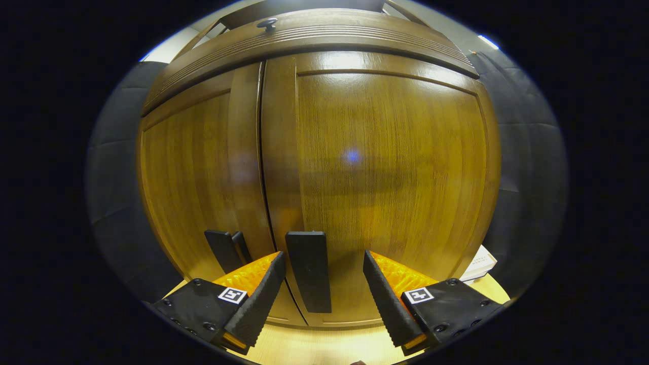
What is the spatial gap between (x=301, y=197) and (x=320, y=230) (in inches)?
1.51

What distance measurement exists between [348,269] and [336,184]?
0.107 meters

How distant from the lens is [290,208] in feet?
0.440

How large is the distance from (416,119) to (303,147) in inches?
3.97

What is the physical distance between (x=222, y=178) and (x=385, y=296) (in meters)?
0.168

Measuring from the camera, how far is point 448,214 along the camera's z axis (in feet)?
0.439

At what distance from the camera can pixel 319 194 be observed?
5.16 inches

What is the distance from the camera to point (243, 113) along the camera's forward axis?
0.378ft

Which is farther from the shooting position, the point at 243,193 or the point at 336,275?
the point at 336,275

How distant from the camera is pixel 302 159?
12.4cm

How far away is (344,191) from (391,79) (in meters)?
0.122

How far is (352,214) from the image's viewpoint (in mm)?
135

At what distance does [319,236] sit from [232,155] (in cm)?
10.8

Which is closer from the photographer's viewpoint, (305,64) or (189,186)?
(305,64)

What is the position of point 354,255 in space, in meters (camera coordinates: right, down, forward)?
(0.028, 0.078, 0.146)

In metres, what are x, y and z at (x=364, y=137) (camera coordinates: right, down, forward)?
(0.030, -0.044, 0.119)

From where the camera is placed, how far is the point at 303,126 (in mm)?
118

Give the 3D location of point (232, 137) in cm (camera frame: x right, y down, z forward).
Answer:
(-8.3, -4.9, 12.1)

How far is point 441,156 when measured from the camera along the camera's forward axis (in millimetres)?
120

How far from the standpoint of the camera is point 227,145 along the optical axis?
12.3 centimetres
